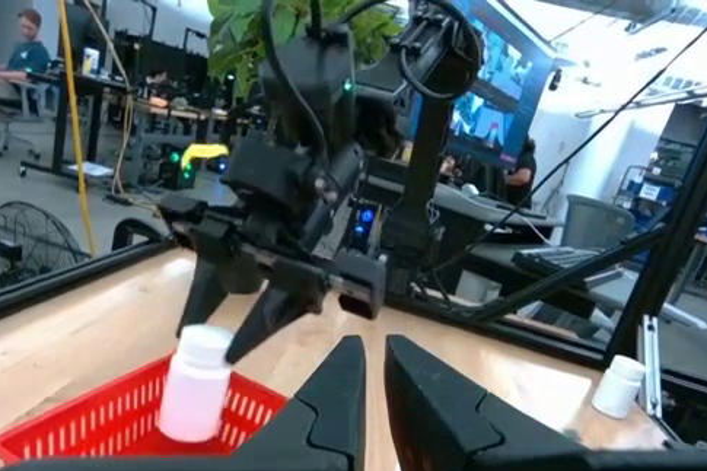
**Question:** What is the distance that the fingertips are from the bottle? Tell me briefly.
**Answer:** About 0.220m.

